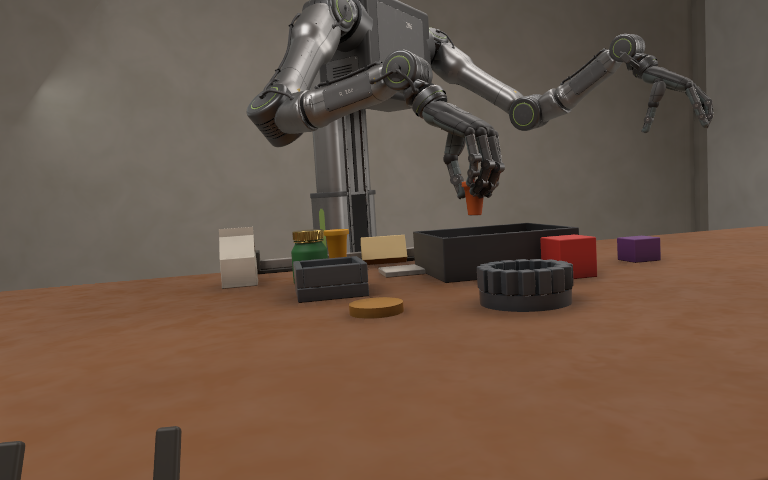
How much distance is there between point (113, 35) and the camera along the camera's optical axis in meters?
4.30

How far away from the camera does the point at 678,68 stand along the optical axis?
5.25 metres

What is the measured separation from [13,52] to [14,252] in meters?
1.50

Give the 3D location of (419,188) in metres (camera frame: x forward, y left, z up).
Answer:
(4.845, -0.307, 0.445)

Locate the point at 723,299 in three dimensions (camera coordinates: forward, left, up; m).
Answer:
(0.632, -0.383, -0.067)

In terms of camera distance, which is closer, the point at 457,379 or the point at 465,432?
the point at 465,432

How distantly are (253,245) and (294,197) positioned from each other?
373.2 centimetres

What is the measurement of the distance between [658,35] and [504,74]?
1.57 m

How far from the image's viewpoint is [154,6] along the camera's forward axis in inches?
170.77

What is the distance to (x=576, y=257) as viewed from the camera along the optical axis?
822 millimetres

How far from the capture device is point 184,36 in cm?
439.4

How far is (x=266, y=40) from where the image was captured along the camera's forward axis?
177.78 inches

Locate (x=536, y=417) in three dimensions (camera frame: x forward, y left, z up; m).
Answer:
(0.345, -0.094, -0.109)

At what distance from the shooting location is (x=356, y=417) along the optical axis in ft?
1.19

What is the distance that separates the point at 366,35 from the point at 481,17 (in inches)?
145.78

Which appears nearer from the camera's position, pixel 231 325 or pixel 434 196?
pixel 231 325

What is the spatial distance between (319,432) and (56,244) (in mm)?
4690

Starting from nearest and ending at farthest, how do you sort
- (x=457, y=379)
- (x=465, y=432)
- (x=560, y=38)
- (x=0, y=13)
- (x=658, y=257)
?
(x=465, y=432) → (x=457, y=379) → (x=658, y=257) → (x=0, y=13) → (x=560, y=38)

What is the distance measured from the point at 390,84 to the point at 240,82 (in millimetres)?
3814

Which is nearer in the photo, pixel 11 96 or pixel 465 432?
pixel 465 432

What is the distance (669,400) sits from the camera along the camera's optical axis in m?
0.36

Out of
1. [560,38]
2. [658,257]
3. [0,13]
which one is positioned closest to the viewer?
[658,257]

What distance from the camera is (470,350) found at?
0.50 metres
